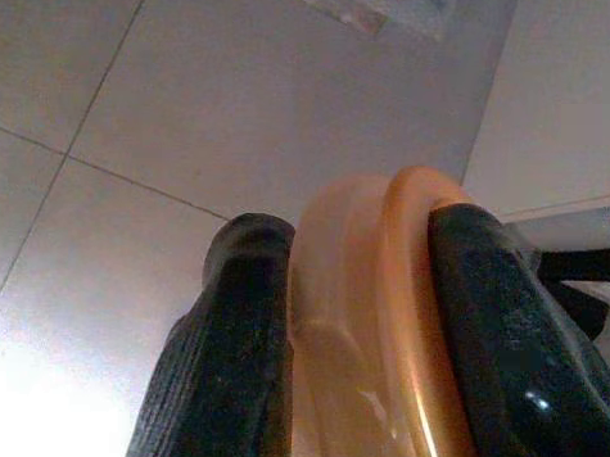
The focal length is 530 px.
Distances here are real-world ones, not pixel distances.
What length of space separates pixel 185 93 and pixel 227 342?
626 millimetres

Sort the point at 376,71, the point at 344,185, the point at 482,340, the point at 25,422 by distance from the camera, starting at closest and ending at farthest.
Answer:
the point at 482,340 → the point at 344,185 → the point at 25,422 → the point at 376,71

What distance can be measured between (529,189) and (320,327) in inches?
21.64

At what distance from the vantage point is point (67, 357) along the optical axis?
0.590 meters

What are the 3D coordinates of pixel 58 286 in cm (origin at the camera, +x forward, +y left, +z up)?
(59.4, 27.5, -6.5)

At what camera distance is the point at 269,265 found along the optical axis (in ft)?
0.238

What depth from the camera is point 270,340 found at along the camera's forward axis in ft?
0.205

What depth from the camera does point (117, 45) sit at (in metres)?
0.628

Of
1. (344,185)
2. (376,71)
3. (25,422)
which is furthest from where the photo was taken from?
(376,71)

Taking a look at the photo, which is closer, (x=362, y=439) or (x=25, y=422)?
(x=362, y=439)

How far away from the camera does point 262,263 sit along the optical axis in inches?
2.86

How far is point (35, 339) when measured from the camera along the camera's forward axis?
0.584 meters

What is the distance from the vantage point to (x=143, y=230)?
0.621 metres

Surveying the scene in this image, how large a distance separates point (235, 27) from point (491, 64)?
36.8cm

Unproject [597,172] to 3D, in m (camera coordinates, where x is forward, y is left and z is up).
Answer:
(0.468, -0.267, 0.051)

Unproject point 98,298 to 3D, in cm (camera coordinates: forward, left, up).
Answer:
(60.3, 23.4, -7.9)

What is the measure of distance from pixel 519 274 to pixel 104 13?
2.218 feet

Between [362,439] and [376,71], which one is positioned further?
[376,71]

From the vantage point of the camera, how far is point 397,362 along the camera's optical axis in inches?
2.46

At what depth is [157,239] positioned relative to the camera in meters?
0.624

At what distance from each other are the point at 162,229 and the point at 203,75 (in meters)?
0.198

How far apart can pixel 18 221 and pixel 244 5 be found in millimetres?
377

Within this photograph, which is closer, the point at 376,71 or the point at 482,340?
the point at 482,340
